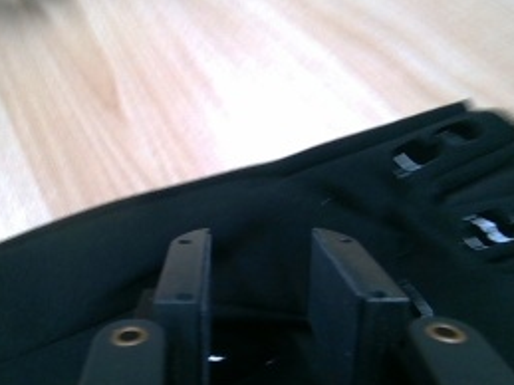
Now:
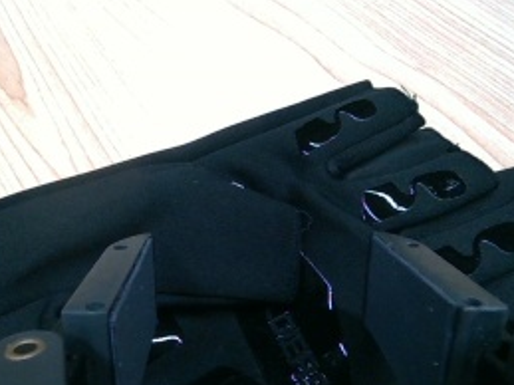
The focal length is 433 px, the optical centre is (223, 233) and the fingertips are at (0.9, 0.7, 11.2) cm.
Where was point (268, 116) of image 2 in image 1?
[366, 133]
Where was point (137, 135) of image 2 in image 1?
[228, 149]
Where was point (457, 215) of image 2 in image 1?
out of view
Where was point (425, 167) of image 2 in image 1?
out of view
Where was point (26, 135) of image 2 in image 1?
[120, 143]
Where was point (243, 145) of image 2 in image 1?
[339, 163]
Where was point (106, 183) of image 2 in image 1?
[203, 195]
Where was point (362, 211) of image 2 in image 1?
[461, 238]
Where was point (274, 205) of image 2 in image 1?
[372, 227]
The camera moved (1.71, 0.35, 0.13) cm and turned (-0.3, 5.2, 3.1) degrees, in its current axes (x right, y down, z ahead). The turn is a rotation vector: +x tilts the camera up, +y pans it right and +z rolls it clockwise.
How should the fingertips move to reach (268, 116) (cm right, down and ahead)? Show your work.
Same point in image 1: (366, 133)
Lens distortion: small
Without the rotation = (366, 133) rotated by (0.3, -5.2, -3.1) degrees = (318, 127)
Parallax in x = 318 - 268 = 50 px
Pixels from centre = 318 - 223 = 95 px
Depth = (focal length * move right - pixels from centre * move ahead) / parallax = (433 * 1.71 - 95 * 0.13) / 50 = (740.43 - 12.35) / 50 = 728.08 / 50 = 14.6 cm
Right of the camera = (x - centre x) * depth / focal length = (268 - 223) * 14.6 / 433 = 1.5 cm
Down from the camera = (y - centre y) * depth / focal length = (116 - 233) * 14.6 / 433 = -3.9 cm
Offset = (right, down, depth) - fingertips = (1.5, -3.9, 14.6) - (0.9, 0.7, 11.2) = (0.6, -4.6, 3.4) cm
Between the fingers? no
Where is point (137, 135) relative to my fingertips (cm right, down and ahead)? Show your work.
Same point in image 1: (228, 149)
Lens distortion: small
Without the rotation = (228, 149) rotated by (0.3, -5.2, -3.1) degrees = (184, 147)
Parallax in x = 184 - 137 = 47 px
Pixels from centre = 184 - 223 = -39 px
Depth = (focal length * move right - pixels from centre * move ahead) / parallax = (433 * 1.71 - (-39) * 0.13) / 47 = (740.43 - (-5.07)) / 47 = 745.5 / 47 = 15.9 cm
Right of the camera = (x - centre x) * depth / focal length = (137 - 223) * 15.9 / 433 = -3.2 cm
Down from the camera = (y - centre y) * depth / focal length = (135 - 233) * 15.9 / 433 = -3.6 cm
Offset = (right, down, depth) - fingertips = (-3.2, -3.6, 15.9) - (0.9, 0.7, 11.2) = (-4.1, -4.3, 4.7) cm
Between the fingers? no
